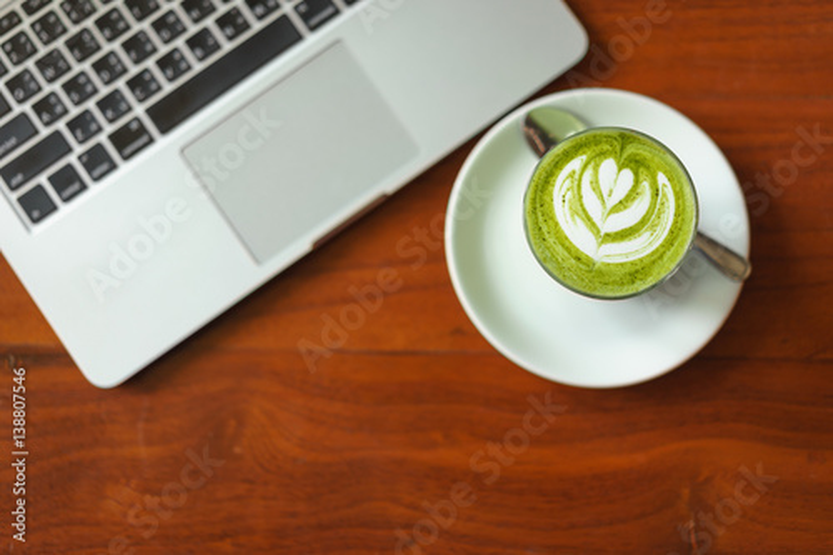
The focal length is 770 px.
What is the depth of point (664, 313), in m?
0.574
